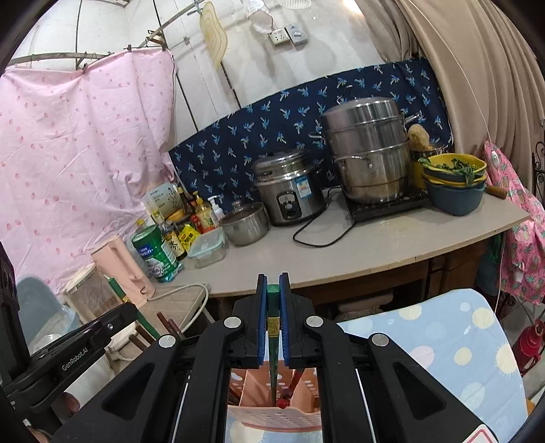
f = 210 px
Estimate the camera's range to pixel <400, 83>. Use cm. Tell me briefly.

The distance between the lens and pixel <400, 83> is 65.2 cm.

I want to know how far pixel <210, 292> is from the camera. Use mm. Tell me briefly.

Measured from the camera, pixel <210, 292> is 588 mm away.

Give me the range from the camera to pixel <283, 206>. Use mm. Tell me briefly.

The camera is separated from pixel <283, 206> by 747 mm.

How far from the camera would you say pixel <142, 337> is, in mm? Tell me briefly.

Pixel <142, 337> appears at a camera distance of 423 mm.

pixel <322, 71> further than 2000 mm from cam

no

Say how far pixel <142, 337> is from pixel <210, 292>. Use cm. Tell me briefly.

The 3D distance between pixel <142, 337> and pixel <210, 292> comes to 25.1 cm.

